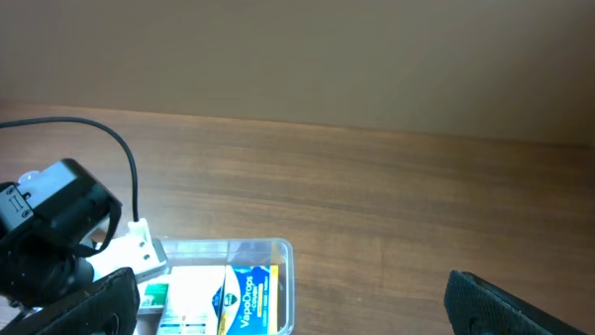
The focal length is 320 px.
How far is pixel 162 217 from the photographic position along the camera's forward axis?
60.0 centimetres

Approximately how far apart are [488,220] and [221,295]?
48.3 cm

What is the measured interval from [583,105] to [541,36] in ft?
0.67

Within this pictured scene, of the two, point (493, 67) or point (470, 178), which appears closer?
point (493, 67)

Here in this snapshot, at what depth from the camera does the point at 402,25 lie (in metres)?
0.56

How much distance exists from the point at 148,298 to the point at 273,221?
0.759 ft

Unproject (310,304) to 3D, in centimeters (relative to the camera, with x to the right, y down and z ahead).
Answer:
(2.0, 20.9, 48.9)

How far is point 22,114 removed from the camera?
32.18 inches

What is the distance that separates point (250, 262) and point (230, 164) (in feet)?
0.83

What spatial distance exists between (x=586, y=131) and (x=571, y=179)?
12.2cm

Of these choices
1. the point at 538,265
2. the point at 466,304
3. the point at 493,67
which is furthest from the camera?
the point at 493,67

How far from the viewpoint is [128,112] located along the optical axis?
81.5cm

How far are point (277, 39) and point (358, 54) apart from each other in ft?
0.52

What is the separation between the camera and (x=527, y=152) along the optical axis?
2.285 feet

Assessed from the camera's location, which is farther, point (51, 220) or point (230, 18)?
point (230, 18)

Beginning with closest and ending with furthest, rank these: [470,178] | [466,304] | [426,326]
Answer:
[466,304] < [426,326] < [470,178]

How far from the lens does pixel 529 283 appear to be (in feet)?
1.65

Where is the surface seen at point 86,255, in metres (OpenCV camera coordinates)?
(-0.226, 0.094, 0.344)

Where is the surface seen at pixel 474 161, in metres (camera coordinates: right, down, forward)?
(0.379, -0.014, 0.681)

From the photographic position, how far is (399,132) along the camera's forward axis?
74.5 cm

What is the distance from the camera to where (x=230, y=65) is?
2.213 feet

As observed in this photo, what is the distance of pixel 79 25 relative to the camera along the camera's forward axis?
25.61 inches

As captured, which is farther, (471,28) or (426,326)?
(471,28)
